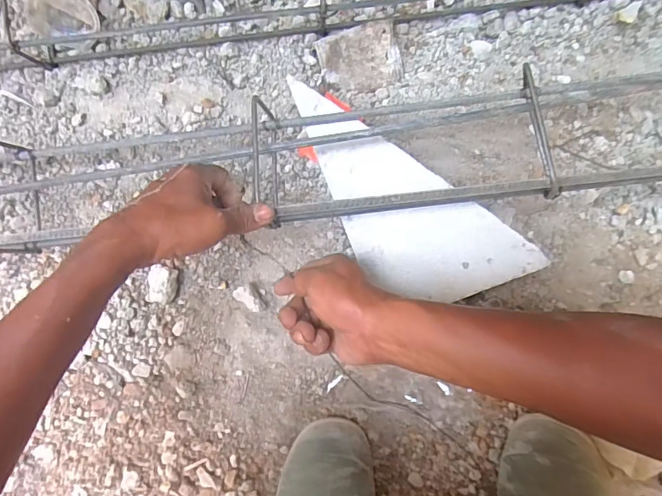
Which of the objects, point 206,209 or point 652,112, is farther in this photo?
point 652,112

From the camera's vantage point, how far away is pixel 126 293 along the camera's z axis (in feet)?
1.754

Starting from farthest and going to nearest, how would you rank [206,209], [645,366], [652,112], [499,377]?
[652,112] → [206,209] → [499,377] → [645,366]

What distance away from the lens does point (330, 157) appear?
0.469 m

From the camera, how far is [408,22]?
1.788 feet

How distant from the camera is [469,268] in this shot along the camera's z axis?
45.3 cm

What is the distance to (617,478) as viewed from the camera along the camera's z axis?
47.3cm

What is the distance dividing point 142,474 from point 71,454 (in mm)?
86

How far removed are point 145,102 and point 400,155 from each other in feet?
1.003

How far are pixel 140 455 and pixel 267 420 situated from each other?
0.493 feet

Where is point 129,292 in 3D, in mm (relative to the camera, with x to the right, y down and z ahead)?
(-239, 52, 535)

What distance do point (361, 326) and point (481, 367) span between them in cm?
9.2

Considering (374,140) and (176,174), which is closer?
(176,174)

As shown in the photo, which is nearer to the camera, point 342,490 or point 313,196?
point 342,490

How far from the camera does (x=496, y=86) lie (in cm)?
54.4

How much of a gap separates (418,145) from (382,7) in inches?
6.89

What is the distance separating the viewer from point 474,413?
50.9 centimetres

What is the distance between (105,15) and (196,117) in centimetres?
17.0

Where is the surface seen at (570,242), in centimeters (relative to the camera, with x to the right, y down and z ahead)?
(28.4, -0.6, 53.6)

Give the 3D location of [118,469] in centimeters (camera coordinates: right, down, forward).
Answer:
(-24.4, 25.4, 51.7)

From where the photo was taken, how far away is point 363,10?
548 mm

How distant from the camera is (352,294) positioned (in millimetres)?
352

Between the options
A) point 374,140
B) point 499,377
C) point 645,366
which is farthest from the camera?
point 374,140
